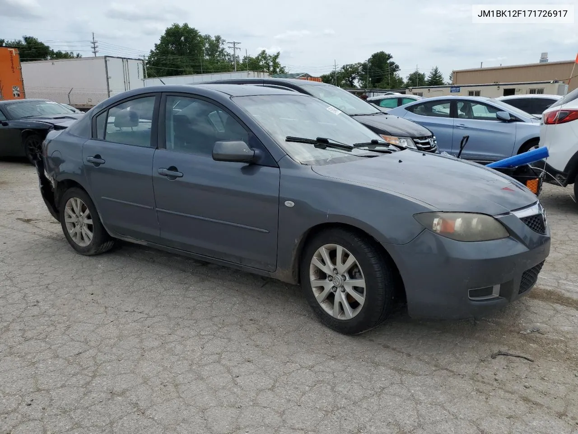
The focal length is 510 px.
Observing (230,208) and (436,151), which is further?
(436,151)

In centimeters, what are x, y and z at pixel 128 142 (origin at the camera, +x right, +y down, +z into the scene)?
(-142, -66, 448)

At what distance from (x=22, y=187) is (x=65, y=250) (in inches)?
175

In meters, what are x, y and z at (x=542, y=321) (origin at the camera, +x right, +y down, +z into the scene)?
(1.78, 0.73, 3.56)

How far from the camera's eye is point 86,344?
3346 millimetres

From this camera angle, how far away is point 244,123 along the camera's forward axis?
3779mm

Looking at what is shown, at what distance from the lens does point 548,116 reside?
21.6ft

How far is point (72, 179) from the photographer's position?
4.86m

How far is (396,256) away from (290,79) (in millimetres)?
6395

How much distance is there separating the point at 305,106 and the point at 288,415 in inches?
105

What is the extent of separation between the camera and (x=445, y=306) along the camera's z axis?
9.85ft

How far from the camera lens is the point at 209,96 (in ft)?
13.2

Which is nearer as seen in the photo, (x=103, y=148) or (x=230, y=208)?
(x=230, y=208)

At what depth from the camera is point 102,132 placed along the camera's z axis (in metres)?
4.74

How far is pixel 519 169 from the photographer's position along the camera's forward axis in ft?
16.5

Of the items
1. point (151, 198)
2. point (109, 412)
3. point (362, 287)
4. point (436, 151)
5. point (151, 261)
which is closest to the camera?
point (109, 412)

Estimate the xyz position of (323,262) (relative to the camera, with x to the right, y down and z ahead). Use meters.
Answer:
(0.23, 0.31, 3.38)

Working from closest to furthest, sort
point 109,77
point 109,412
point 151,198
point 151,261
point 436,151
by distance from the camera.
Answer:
1. point 109,412
2. point 151,198
3. point 151,261
4. point 436,151
5. point 109,77

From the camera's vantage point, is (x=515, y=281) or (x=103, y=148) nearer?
(x=515, y=281)

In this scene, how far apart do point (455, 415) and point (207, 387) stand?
1.33m

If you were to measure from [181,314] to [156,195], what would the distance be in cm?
102

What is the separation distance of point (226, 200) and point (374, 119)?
4642 millimetres

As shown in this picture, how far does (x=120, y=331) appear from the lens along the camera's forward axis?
11.6 ft
